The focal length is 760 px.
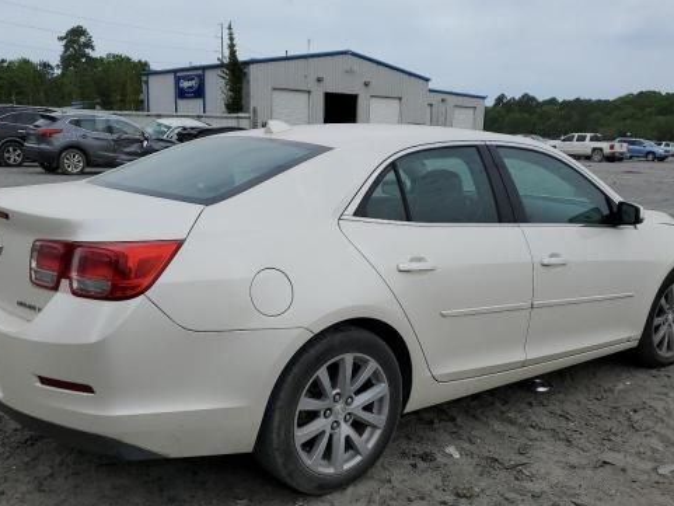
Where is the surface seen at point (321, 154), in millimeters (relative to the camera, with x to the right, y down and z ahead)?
(-70, -444, 3472)

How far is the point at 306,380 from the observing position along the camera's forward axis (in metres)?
3.04

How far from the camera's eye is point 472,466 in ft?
11.8

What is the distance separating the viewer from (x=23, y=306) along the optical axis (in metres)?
2.96

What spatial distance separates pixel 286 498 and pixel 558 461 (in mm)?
1390

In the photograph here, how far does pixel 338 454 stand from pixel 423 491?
441 mm

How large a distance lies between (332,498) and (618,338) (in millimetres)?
2294

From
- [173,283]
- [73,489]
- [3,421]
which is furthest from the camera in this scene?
[3,421]

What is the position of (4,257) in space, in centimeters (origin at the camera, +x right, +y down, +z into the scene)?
(-136, 2, 313)

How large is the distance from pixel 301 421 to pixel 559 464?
137 centimetres

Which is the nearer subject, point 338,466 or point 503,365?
point 338,466

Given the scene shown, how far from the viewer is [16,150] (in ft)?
70.3

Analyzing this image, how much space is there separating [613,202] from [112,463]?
10.6ft

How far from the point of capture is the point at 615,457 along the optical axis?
3.77 meters

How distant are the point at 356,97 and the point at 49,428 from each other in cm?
4750

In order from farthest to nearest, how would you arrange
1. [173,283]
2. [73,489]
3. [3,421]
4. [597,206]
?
[597,206]
[3,421]
[73,489]
[173,283]

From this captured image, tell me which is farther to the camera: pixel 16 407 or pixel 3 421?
pixel 3 421

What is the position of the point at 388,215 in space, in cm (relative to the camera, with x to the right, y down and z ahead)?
(24, -17, 347)

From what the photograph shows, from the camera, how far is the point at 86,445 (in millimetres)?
2773

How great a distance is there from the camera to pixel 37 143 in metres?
19.1

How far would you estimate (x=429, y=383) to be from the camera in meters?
3.57

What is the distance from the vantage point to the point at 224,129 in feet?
67.3
